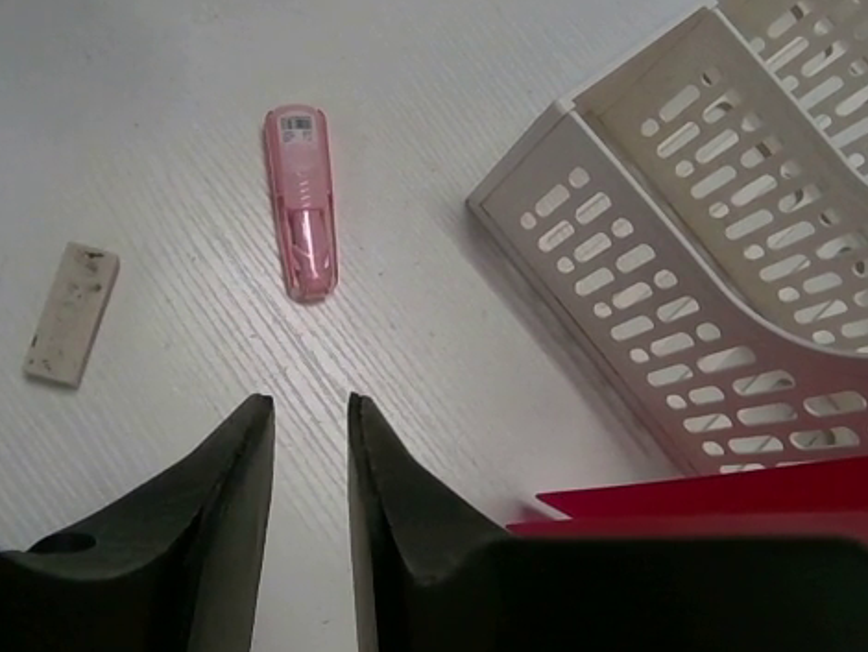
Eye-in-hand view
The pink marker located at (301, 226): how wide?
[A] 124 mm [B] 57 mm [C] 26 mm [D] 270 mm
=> C
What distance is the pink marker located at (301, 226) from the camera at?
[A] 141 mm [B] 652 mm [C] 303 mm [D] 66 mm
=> C
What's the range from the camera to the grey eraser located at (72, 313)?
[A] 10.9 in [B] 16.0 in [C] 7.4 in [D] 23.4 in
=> A
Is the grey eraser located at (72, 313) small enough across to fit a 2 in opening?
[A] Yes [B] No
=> A
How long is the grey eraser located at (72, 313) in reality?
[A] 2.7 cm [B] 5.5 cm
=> B
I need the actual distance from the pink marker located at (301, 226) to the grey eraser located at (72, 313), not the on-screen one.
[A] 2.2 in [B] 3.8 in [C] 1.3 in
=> B
